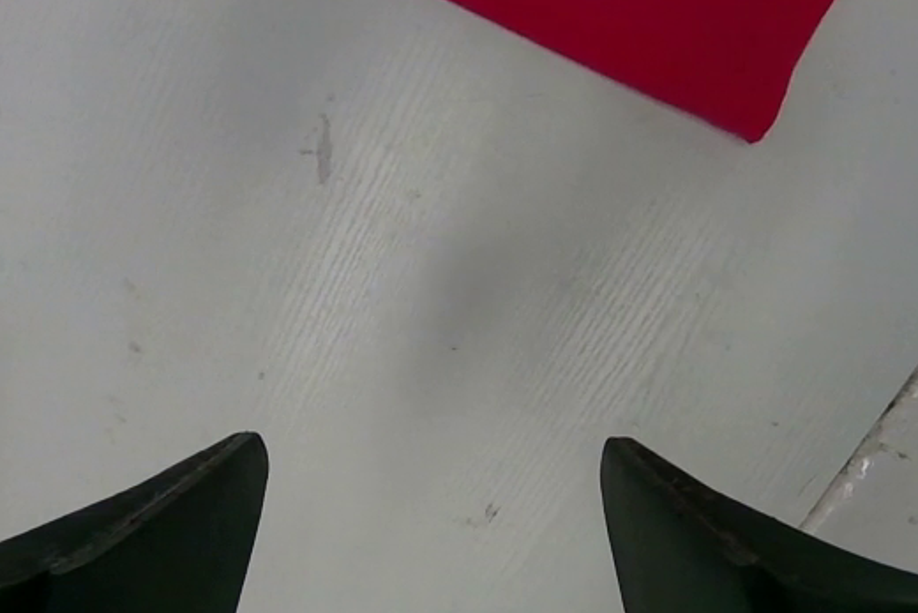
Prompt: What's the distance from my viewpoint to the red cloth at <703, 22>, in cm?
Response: approximately 28.6 centimetres

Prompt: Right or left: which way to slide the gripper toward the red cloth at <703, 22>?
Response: right

